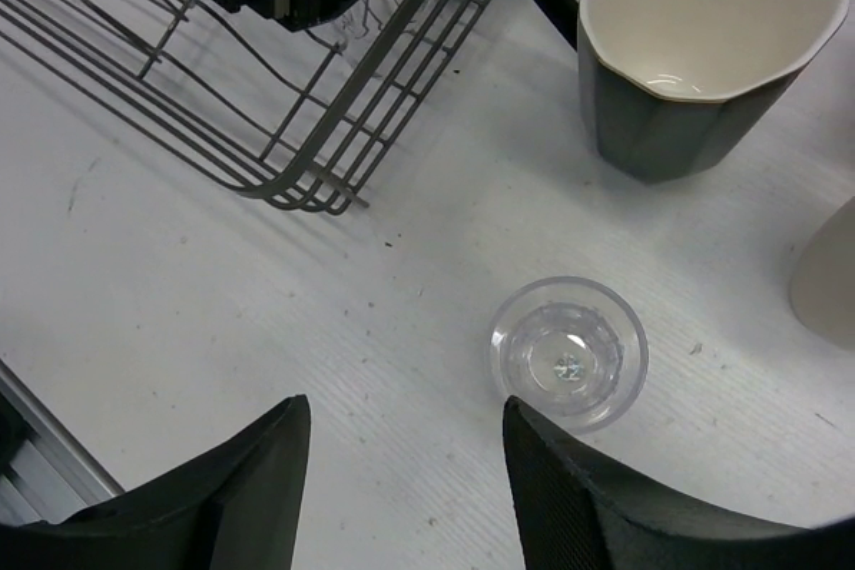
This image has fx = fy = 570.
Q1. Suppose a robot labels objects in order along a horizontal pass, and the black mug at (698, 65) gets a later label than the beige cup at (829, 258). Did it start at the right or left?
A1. right

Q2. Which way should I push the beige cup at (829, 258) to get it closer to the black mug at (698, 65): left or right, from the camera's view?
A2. left

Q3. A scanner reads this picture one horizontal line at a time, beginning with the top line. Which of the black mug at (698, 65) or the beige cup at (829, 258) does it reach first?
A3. the black mug

